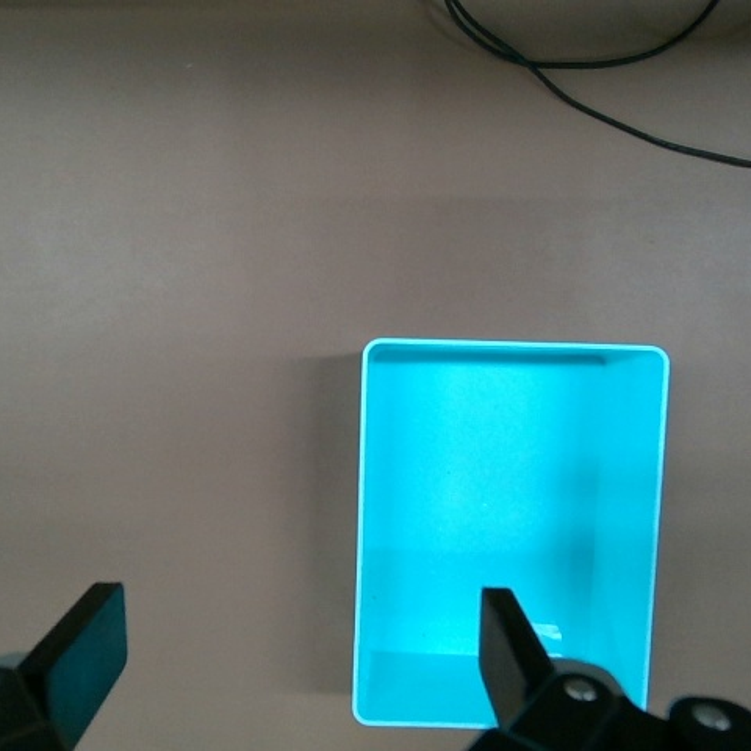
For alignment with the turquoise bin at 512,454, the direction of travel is right.
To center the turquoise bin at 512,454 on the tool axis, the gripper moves 17.2 cm right and 6.2 cm down.
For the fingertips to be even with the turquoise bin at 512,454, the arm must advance 41.0 cm.
